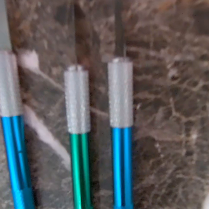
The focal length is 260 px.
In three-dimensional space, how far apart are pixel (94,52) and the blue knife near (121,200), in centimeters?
5.0cm.

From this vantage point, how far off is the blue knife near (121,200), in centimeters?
9.3cm.

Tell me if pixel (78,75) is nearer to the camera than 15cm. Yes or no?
Yes.

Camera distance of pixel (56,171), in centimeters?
10.5cm.

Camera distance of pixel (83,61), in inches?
3.8in.

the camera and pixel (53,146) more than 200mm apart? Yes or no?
No.

